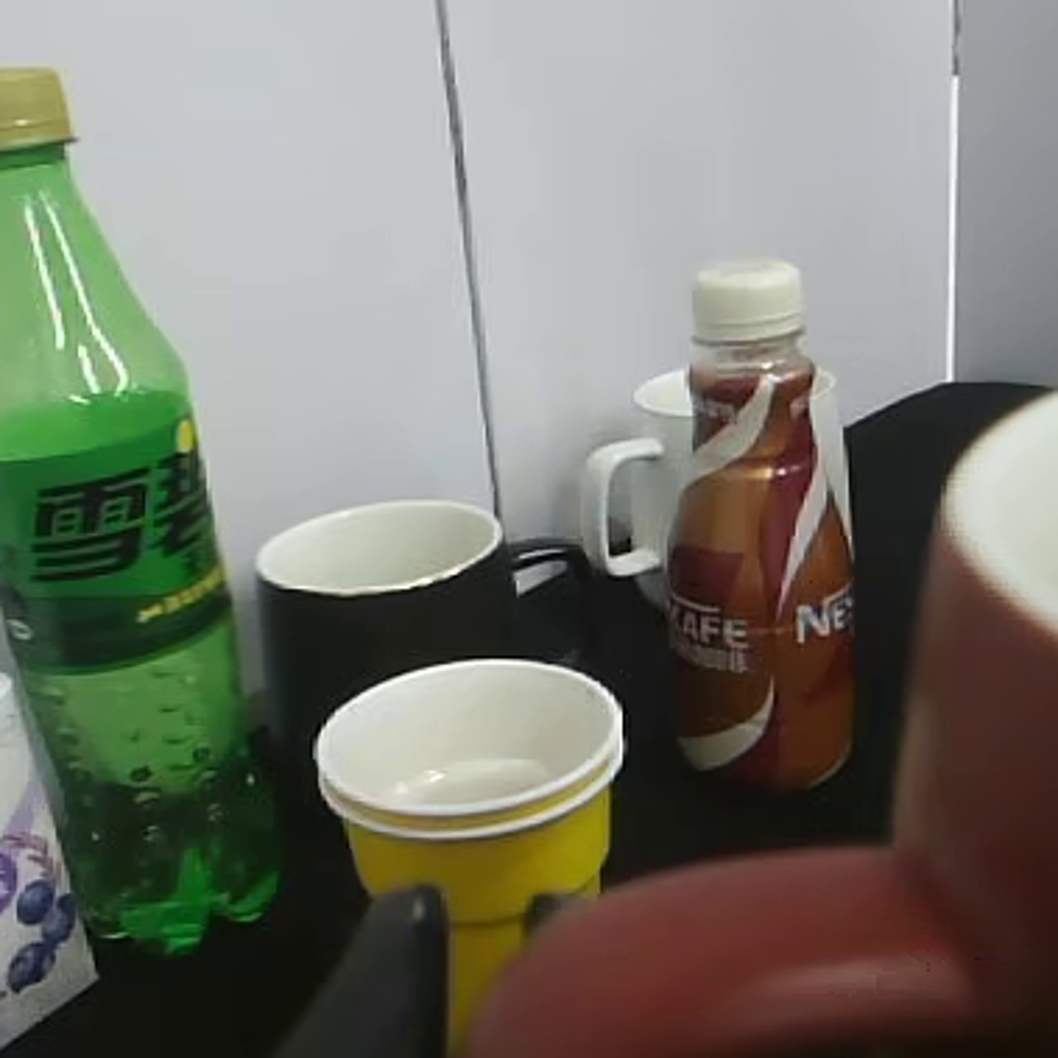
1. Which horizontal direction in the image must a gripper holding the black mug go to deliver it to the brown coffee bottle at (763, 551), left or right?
Right
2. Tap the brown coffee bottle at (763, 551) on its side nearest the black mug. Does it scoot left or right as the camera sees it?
Right
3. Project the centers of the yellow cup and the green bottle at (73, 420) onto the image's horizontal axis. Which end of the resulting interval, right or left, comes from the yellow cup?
Right
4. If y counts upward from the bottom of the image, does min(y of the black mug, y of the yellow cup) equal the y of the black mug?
No
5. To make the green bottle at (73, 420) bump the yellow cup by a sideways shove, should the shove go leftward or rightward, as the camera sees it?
Rightward
